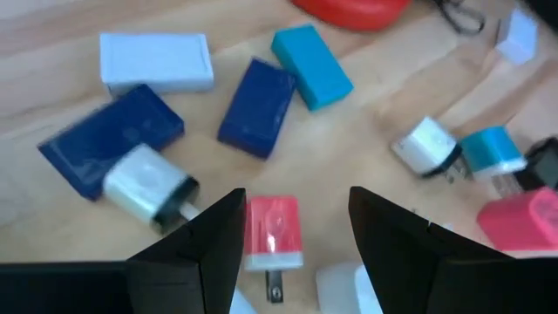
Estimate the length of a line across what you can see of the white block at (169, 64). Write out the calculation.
Real size ≈ 6.2 cm
Endpoints: (99, 64), (211, 64)
Size in pixels = 211 − 99 = 112 px
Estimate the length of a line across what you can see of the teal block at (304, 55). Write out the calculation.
Real size ≈ 6.4 cm
Endpoints: (287, 28), (334, 102)
Size in pixels = √((334 − 287)² + (102 − 28)²) = 88 px
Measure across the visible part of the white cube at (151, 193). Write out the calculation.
Real size ≈ 2.8 cm
Endpoints: (136, 215), (173, 165)
Size in pixels = √((173 − 136)² + (215 − 165)²) = 62 px
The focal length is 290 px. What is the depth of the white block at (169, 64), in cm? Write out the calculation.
Depth = focal length × real size ÷ size in pixels = 290 × 6.2 ÷ 112 = 16.1 cm
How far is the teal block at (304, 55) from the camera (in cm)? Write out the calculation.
Depth = focal length × real size ÷ size in pixels = 290 × 6.4 ÷ 88 = 21.1 cm
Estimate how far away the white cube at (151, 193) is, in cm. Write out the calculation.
Depth = focal length × real size ÷ size in pixels = 290 × 2.8 ÷ 62 = 13.1 cm
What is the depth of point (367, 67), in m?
0.238
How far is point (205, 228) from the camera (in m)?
0.073
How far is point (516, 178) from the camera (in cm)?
23.5
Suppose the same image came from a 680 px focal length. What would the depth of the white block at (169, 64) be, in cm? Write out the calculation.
Depth = focal length × real size ÷ size in pixels = 680 × 6.2 ÷ 112 = 37.6 cm
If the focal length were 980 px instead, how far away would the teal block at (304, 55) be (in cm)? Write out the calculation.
Depth = focal length × real size ÷ size in pixels = 980 × 6.4 ÷ 88 = 71.3 cm
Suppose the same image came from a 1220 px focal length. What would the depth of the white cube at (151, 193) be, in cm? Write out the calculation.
Depth = focal length × real size ÷ size in pixels = 1220 × 2.8 ÷ 62 = 55.1 cm
